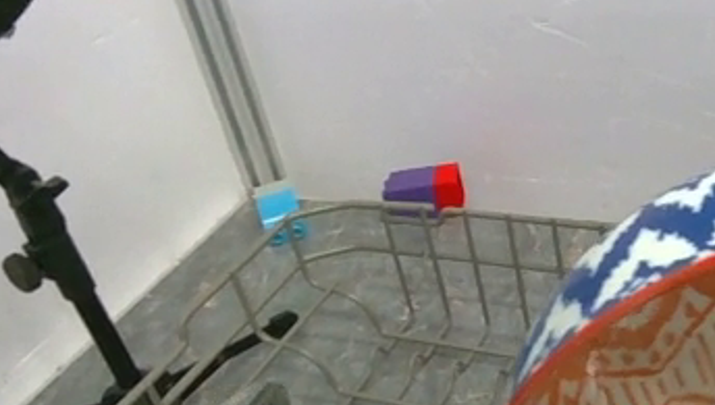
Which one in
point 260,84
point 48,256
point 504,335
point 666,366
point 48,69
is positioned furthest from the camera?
point 260,84

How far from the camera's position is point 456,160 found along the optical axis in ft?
2.48

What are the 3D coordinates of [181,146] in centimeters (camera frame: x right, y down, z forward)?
(-14.2, -4.5, 79.8)

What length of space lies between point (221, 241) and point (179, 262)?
38mm

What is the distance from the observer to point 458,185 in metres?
0.72

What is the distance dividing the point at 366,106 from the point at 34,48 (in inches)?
9.85

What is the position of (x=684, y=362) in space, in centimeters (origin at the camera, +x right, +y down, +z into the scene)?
(6.6, 3.2, 17.3)

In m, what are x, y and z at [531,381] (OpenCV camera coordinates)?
(0.025, 0.025, 0.124)

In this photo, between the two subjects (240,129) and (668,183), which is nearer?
(668,183)

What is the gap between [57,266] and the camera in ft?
1.66

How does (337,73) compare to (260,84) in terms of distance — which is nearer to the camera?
(337,73)

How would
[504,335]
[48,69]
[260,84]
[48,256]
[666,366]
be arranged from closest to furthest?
1. [666,366]
2. [48,256]
3. [504,335]
4. [48,69]
5. [260,84]

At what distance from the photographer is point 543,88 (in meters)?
0.68

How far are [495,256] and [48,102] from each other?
13.32 inches

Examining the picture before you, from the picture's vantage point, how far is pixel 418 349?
0.59 metres

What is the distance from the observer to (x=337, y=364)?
601 millimetres

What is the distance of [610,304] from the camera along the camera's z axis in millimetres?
117

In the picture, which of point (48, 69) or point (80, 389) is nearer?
point (80, 389)

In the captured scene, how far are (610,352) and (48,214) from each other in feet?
1.27

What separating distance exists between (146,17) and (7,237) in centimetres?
20.7

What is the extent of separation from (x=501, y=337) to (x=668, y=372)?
0.41 m

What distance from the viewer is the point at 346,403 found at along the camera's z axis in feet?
1.84

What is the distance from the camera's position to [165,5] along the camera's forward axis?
0.78 metres
